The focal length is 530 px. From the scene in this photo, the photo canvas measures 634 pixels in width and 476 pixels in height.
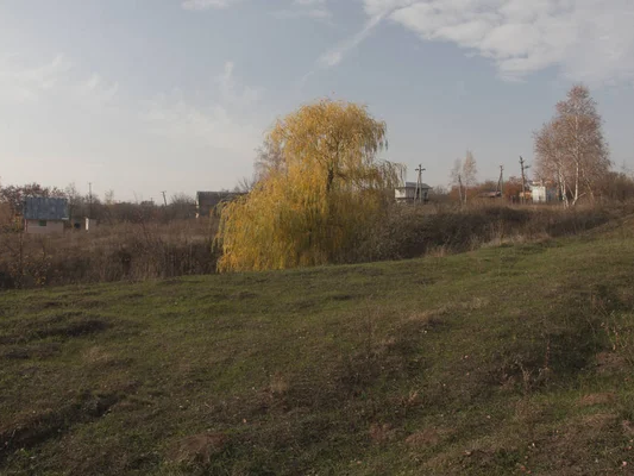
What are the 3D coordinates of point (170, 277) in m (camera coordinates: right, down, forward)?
(-3.16, 0.86, 11.53)

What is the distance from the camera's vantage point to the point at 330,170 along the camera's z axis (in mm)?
18831

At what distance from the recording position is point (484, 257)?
12.8m

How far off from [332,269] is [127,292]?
4423mm

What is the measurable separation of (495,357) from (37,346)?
5395 mm

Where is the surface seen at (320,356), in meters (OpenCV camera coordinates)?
(0.04, 1.29, 5.84)

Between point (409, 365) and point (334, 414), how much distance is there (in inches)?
49.4

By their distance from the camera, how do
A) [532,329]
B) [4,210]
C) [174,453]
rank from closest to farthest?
[174,453], [532,329], [4,210]

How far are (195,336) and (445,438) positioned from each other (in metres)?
3.84

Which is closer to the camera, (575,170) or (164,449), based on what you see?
(164,449)

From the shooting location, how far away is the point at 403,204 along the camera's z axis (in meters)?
26.3

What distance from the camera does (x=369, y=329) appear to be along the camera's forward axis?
6480 mm

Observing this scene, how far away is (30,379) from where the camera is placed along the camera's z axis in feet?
18.2

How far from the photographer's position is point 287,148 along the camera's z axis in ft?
63.2

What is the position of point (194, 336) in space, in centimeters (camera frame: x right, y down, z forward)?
(-160, 128, 696)

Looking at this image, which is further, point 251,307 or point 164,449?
point 251,307

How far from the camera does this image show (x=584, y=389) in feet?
16.7

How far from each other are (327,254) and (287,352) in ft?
40.4

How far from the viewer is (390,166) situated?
19.8 meters

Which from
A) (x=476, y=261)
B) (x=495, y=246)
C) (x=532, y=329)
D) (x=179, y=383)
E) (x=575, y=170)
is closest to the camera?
(x=179, y=383)

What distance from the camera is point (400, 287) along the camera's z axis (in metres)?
9.71

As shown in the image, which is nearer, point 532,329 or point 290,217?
point 532,329

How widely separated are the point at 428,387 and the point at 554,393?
3.84 ft
